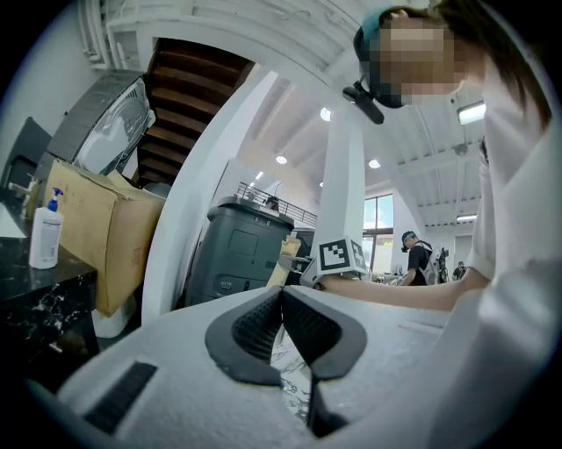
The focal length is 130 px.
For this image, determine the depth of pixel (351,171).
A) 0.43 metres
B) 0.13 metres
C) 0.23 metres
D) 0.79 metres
D
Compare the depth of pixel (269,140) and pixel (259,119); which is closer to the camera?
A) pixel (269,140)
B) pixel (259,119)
B
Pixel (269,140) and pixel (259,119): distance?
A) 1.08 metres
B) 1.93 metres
A
